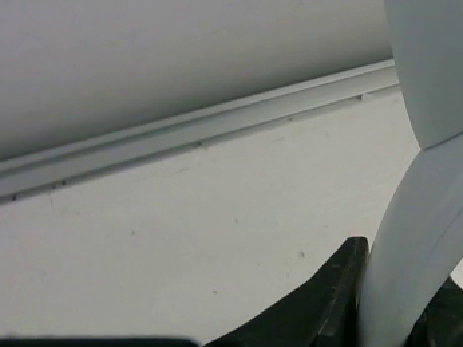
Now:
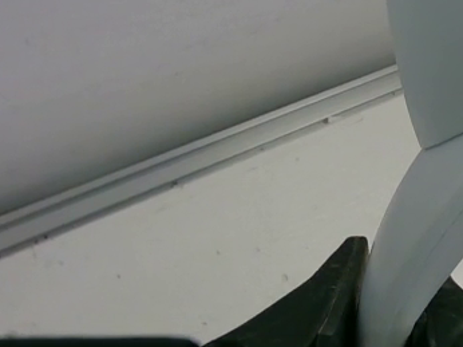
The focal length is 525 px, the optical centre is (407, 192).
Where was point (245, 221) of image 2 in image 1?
[267, 192]
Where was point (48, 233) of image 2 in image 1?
[67, 181]
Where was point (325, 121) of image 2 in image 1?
[359, 98]
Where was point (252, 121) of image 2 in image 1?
[284, 89]
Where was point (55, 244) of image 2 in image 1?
[73, 193]
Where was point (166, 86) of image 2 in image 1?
[202, 43]
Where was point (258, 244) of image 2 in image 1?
[278, 217]
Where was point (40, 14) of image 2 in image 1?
out of view
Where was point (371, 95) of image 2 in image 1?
hidden
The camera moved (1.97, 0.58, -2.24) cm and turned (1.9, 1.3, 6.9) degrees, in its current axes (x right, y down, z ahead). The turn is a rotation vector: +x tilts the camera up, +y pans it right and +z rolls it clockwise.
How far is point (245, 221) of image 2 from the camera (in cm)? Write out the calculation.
In image 1: (267, 192)
Lens distortion: small
With the camera's turn undone = (267, 192) rotated by (-1.9, -1.3, -6.9) degrees = (256, 227)
Disparity in x = 256 - 245 = 11 px
Pixels from centre = 256 - 407 = -151 px
Depth = (focal length * move right - pixels from centre * move ahead) / disparity = (525 * 1.97 - (-151) * (-2.24)) / 11 = (1034.25 - 338.24) / 11 = 696.01 / 11 = 63.3 cm
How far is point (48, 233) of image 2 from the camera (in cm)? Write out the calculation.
In image 1: (67, 181)
Lens distortion: too large to triangulate
Estimated depth ~ 58.0 cm
